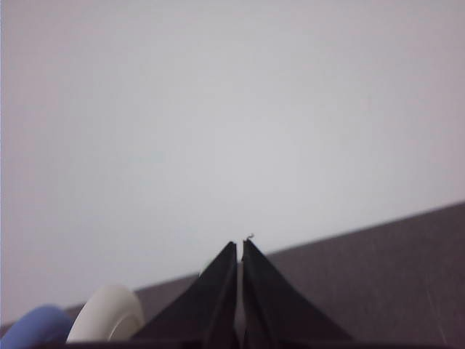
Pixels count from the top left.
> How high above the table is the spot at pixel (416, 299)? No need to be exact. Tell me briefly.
Its height is 0 cm.
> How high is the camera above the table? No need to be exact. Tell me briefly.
The camera is at 35 cm.
